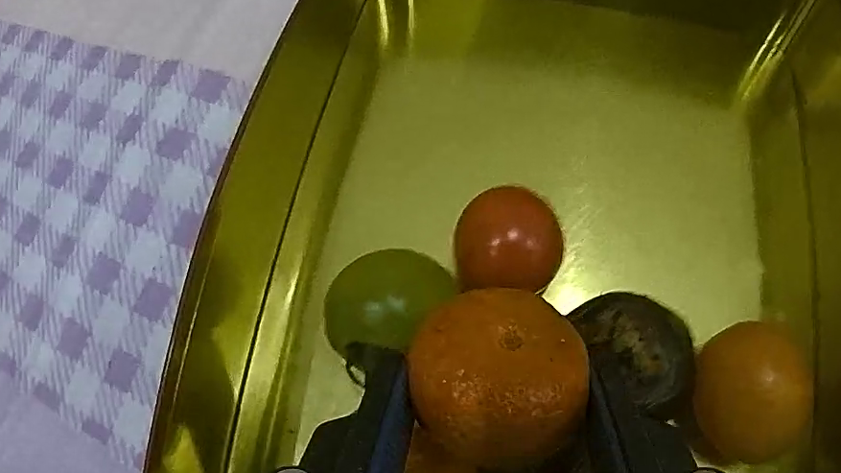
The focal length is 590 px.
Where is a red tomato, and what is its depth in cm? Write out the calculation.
Location: (507, 237)
Edges: (454, 237), (564, 240)
Size in the image = sqrt((564 - 454)**2 + (240 - 237)**2) = 110 px
True size ~ 2.9 cm
Depth = focal length * true size / size in the image = 590 * 2.9 / 110 = 15.6 cm
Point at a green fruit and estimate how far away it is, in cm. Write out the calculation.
Location: (383, 293)
Edges: (334, 350), (429, 256)
Size in the image = sqrt((429 - 334)**2 + (350 - 256)**2) = 134 px
True size ~ 3.3 cm
Depth = focal length * true size / size in the image = 590 * 3.3 / 134 = 14.5 cm
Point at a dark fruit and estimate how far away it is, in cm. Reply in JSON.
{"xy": [634, 347], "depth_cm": 13.7}
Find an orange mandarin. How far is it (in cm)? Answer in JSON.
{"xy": [498, 379], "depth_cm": 10.1}
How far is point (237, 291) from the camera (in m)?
0.14
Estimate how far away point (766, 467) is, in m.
0.15
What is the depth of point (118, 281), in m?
0.17
